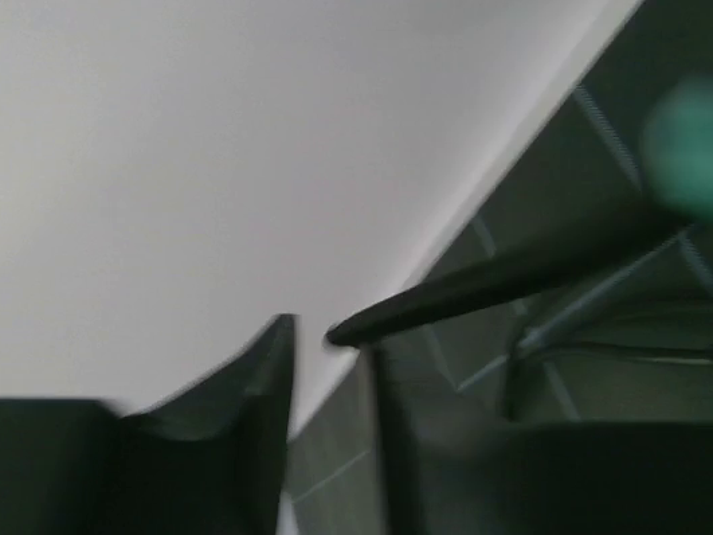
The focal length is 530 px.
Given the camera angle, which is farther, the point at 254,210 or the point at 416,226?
the point at 416,226

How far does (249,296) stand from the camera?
0.37 m

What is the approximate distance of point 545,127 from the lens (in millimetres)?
282

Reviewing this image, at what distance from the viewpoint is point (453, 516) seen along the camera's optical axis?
0.160 feet

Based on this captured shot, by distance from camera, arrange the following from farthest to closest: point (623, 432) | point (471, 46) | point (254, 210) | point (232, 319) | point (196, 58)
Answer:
point (232, 319) → point (254, 210) → point (471, 46) → point (196, 58) → point (623, 432)

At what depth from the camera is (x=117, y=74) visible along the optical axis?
7.38 inches

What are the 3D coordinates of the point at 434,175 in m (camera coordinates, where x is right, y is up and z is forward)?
(0.044, 0.053, 0.304)

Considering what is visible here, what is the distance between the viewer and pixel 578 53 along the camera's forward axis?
0.808ft

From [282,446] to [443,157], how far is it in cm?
22.1

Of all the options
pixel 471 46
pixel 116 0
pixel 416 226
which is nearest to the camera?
pixel 116 0

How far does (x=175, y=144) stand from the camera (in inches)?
8.89

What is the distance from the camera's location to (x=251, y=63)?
0.661 feet

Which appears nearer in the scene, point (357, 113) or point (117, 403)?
point (357, 113)

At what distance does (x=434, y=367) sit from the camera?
1.379 feet

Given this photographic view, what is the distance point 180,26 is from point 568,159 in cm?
19.5

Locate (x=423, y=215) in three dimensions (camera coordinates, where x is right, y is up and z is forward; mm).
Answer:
(43, 33, 340)

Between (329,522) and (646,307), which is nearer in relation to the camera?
(646,307)

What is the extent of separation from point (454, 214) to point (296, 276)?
0.376ft

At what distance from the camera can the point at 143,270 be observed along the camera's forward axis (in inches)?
11.94

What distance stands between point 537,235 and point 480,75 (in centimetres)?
10.0

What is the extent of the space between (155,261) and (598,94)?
0.25 meters

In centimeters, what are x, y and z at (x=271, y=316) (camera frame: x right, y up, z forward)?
(-6.6, -3.8, 40.9)

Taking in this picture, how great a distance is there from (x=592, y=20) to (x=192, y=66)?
0.17 metres
